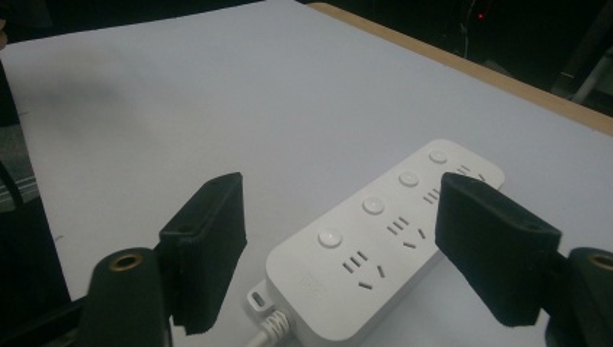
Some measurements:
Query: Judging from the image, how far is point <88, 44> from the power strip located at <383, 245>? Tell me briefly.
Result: approx 20.5 inches
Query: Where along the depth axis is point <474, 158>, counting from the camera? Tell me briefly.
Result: Maybe 10.5 inches.
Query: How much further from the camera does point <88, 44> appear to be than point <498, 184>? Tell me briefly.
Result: Roughly 8.8 inches farther from the camera.
